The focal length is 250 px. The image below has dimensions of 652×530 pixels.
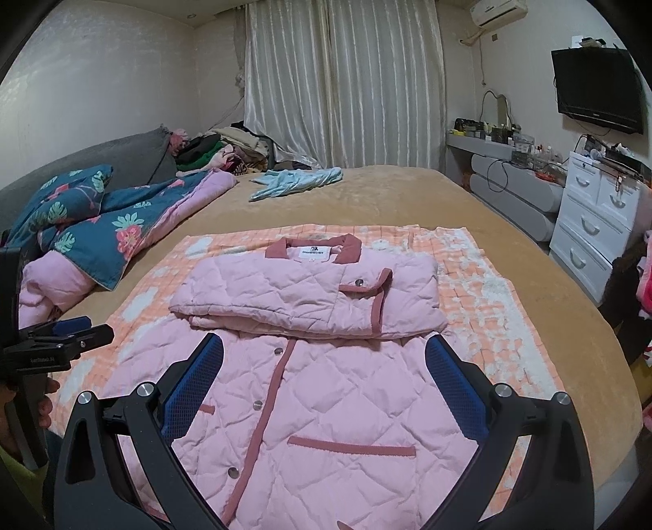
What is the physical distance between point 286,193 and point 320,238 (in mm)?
579

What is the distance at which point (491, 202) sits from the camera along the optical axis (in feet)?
5.31

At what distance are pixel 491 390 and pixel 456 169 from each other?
10.208 ft

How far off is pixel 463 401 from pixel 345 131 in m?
2.85

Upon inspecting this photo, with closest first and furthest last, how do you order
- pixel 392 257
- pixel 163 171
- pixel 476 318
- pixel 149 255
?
pixel 476 318 → pixel 392 257 → pixel 149 255 → pixel 163 171

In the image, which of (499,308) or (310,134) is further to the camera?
(310,134)

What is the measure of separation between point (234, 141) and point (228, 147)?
138mm

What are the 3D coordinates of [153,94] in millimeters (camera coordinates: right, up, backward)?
(-1700, 1698, -1586)

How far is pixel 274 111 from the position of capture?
7.780ft

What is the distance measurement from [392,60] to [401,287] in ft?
9.13

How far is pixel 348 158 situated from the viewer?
8.624 ft

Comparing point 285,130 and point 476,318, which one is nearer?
point 476,318

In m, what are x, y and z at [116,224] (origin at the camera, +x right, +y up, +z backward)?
(-0.784, 0.155, -0.684)

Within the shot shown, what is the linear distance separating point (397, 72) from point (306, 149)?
138.8 centimetres

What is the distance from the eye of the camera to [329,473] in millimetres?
192

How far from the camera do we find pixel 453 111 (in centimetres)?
223.6

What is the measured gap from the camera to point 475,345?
1.111ft

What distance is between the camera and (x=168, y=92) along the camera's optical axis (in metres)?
1.79

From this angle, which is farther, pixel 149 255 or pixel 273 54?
pixel 273 54

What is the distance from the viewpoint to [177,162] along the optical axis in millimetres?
1888

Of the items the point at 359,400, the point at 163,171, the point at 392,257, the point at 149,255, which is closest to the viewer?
the point at 359,400

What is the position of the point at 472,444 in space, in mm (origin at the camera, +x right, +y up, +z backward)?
(166, -201, -191)

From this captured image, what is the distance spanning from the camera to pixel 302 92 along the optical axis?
224.2cm
